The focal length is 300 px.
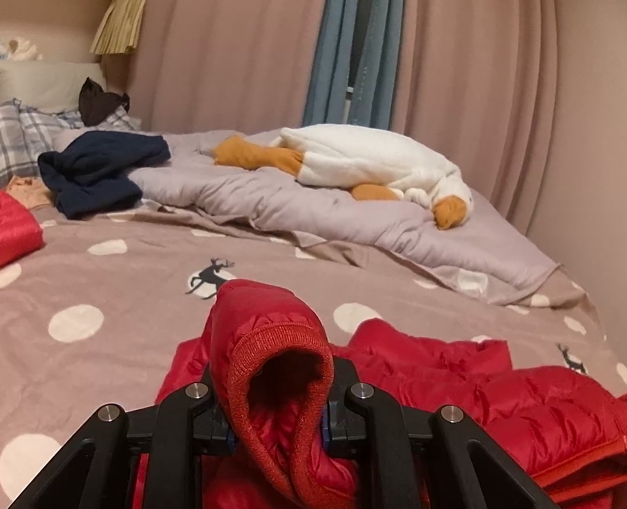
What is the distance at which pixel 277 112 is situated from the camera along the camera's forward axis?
4.125 feet

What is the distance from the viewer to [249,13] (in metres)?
1.064

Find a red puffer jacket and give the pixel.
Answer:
(504,406)

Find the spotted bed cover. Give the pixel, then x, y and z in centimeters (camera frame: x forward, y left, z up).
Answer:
(119, 324), at (26.3, 20.7, -7.5)

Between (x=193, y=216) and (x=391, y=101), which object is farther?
(x=391, y=101)

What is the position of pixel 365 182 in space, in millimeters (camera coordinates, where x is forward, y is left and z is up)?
(713, -130, 178)

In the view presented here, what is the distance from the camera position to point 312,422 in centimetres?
7.0

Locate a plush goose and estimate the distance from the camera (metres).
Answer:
[374, 160], 0.695 metres

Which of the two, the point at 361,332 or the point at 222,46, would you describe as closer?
the point at 361,332

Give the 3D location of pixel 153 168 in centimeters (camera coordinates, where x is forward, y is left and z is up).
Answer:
(65.1, 39.9, 22.1)

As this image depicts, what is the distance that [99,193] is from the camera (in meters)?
0.501

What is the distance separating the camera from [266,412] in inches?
3.00

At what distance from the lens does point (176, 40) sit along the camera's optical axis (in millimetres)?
1122

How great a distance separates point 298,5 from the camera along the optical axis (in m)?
1.031

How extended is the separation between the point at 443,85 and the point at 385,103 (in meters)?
0.299

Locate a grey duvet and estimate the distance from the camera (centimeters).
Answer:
[287,203], 53.7 centimeters

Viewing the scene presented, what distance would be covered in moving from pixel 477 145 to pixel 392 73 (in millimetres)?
509

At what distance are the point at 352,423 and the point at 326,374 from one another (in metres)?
0.016

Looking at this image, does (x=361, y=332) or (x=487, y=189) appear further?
(x=487, y=189)

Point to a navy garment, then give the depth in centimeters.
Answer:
(100, 170), 53.1 centimeters

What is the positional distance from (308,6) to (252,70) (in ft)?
1.419

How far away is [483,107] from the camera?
1.099 meters
